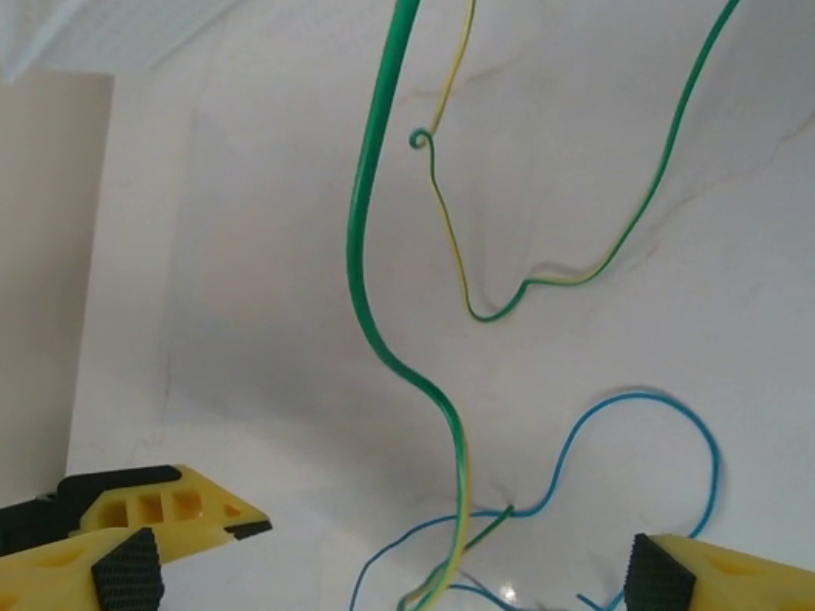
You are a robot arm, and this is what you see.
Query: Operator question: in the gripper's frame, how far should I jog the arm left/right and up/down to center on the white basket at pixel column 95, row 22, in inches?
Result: The gripper should go 7.6 inches to the left and 3.3 inches up.
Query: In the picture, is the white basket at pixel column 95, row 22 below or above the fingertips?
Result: In the picture, the white basket at pixel column 95, row 22 is above the fingertips.
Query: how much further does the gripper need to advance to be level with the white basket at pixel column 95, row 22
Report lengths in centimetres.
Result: Roughly 37.2 centimetres ahead of the tips.
